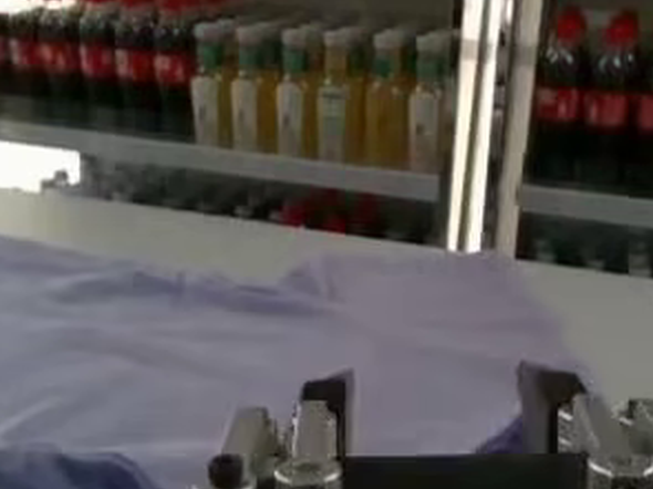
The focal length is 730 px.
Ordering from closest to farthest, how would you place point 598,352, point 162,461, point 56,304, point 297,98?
point 162,461
point 598,352
point 56,304
point 297,98

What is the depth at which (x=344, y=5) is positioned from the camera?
1.40 metres

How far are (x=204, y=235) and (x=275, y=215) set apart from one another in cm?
74.4

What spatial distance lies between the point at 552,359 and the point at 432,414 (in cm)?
8.7

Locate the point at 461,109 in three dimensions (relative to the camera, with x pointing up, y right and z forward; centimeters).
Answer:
(17.1, 17.2, 90.0)

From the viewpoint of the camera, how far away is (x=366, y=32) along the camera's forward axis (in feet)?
3.67

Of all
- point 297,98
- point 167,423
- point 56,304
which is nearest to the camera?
point 167,423

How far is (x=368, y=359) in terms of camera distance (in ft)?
1.30

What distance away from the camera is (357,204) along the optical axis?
4.217 ft

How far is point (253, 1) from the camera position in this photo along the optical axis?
4.765ft

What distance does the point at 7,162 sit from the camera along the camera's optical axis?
7.223 feet

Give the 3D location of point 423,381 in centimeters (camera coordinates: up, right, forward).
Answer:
(-7.1, 5.1, 37.5)

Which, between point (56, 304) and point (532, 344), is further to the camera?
point (56, 304)

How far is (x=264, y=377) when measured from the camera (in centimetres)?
38.0

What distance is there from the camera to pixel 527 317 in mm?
442

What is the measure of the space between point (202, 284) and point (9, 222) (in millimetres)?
213

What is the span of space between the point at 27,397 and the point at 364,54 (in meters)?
0.85

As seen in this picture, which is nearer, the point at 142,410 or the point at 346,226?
the point at 142,410

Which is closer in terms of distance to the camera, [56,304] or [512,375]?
[512,375]

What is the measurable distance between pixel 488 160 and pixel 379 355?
22.80 inches

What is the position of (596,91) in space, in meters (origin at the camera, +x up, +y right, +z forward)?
(0.209, 0.369, 0.948)

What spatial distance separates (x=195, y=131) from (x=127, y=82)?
5.54 inches

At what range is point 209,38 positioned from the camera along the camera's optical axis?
1153mm
